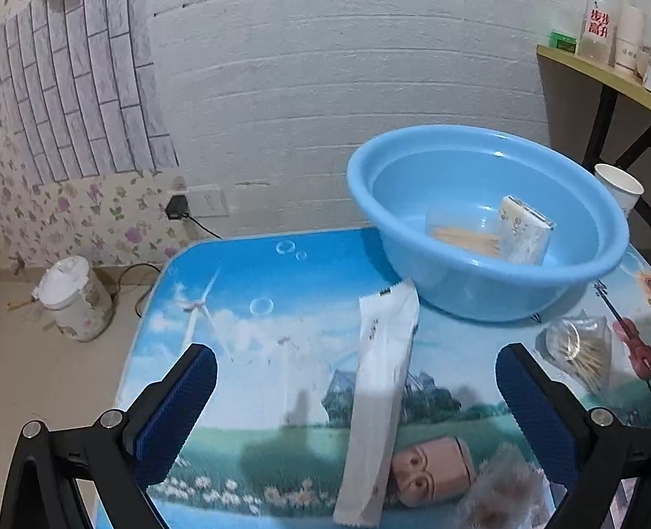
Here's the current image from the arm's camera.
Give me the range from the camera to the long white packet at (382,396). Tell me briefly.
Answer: Close to 203 mm.
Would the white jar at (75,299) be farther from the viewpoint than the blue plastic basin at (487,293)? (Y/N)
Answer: Y.
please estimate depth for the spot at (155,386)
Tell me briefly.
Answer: Somewhere near 81 mm.
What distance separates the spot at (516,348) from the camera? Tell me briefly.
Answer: 92 mm, roughly.
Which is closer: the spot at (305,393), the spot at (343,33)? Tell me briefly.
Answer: Going with the spot at (305,393).
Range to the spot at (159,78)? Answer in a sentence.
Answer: I'd say 634 mm.
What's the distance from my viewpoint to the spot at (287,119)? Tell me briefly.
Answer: Maybe 715 mm.
